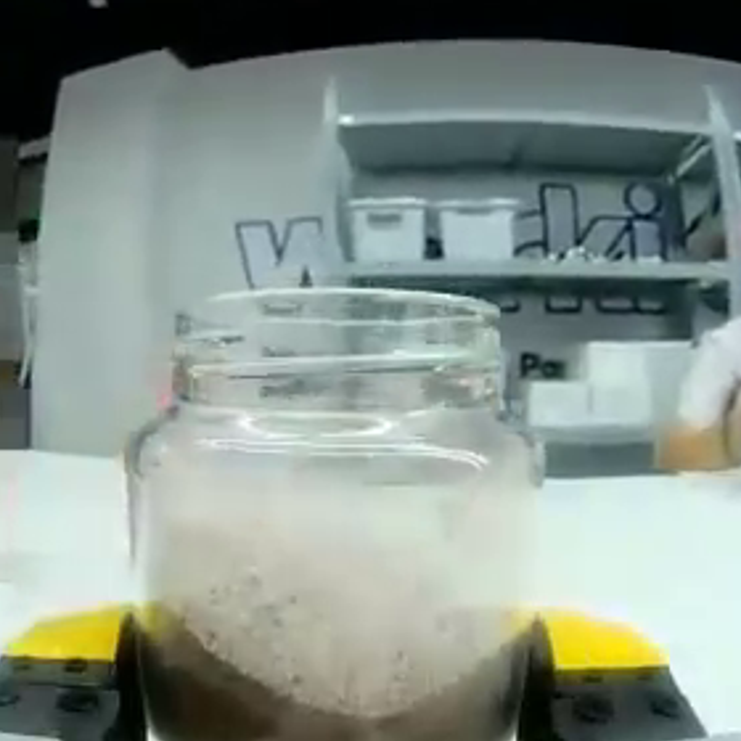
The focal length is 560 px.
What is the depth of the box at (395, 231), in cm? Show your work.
Actual size ≈ 25.1 cm
Opposite edges: (353, 231), (424, 231)
Apparent size = 424 - 353 = 71 px
Depth = focal length * actual size / apparent size = 560 * 25.1 / 71 = 198.0 cm
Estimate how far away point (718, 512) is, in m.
0.504
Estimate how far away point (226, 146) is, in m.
2.628
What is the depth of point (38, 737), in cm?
5.4
